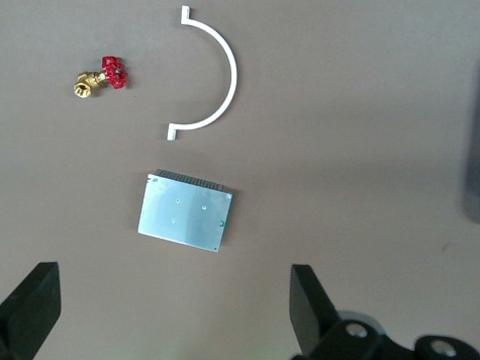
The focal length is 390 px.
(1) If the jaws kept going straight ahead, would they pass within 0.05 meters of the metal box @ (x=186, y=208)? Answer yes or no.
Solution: No
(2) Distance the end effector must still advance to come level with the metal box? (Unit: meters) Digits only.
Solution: 0.429
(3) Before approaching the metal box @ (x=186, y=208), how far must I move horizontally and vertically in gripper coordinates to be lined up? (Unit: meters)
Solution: left: 0.010, down: 0.084
